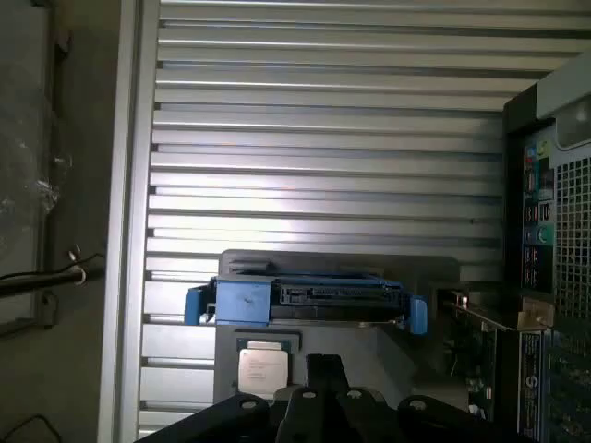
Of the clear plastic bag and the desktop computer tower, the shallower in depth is the desktop computer tower.
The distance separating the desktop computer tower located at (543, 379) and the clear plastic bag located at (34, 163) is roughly 126 centimeters.
